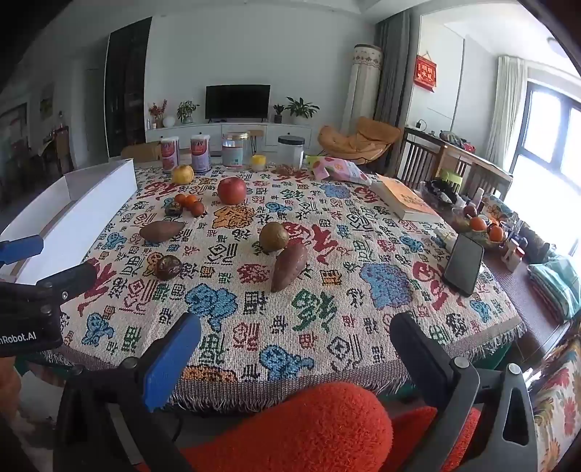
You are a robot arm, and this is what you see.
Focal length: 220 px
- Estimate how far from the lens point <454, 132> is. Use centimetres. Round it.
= 203
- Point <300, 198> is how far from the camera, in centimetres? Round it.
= 54
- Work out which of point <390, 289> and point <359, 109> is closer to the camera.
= point <390, 289>
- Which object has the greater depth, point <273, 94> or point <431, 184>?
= point <273, 94>
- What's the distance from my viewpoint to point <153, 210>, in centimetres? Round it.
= 44
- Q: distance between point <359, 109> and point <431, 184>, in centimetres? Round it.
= 209
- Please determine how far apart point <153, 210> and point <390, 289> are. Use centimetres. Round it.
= 51
